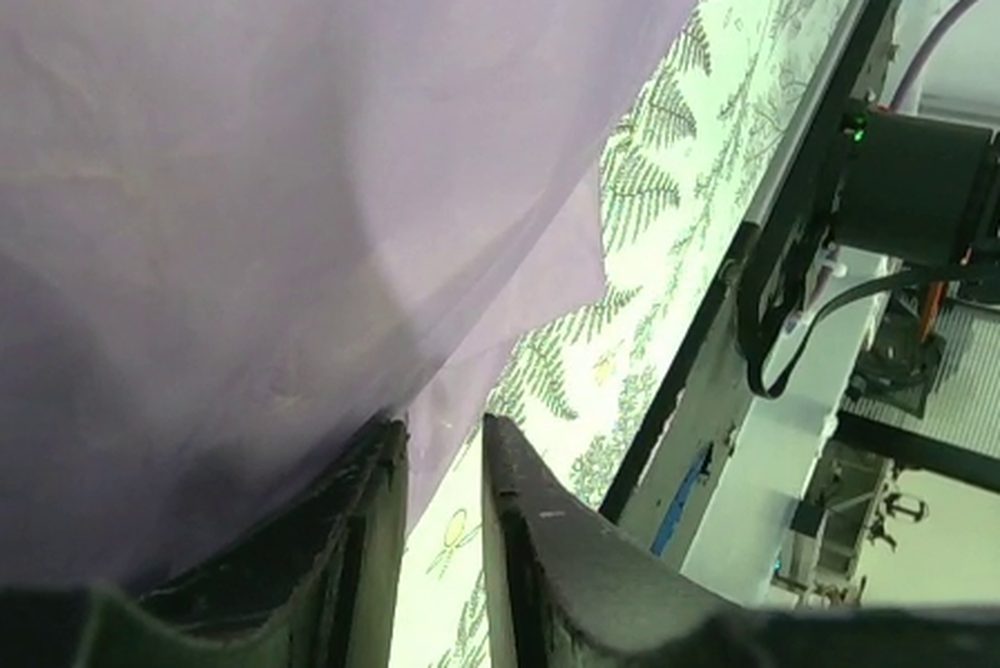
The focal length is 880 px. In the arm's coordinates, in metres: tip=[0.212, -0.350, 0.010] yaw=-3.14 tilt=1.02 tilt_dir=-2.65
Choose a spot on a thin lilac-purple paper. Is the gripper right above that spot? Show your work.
Thin lilac-purple paper: at (164, 123)
Where the gripper would land: (397, 429)
Error right in the image ≈ -0.042 m
Error up in the image ≈ 0.062 m
Image right, in the arm's axes = (cos(yaw), sin(yaw)) = (cos(-3.14), sin(-3.14)) = (-1.000, -0.002)
Image up, in the arm's axes = (-sin(yaw), cos(yaw)) = (0.002, -1.000)
Move = error right × image right + error up × image up = -0.042 × (-1.000, -0.002) + 0.062 × (0.002, -1.000) = (0.042, -0.062) m
Target = tip + move = (0.212, -0.350) + (0.042, -0.062) = (0.254, -0.412) m
Length of the move = √(0.042² + (-0.062)²) = 0.075 m
Lined up (within 0.02 m)? 0.075 ≥ 0.02, so no
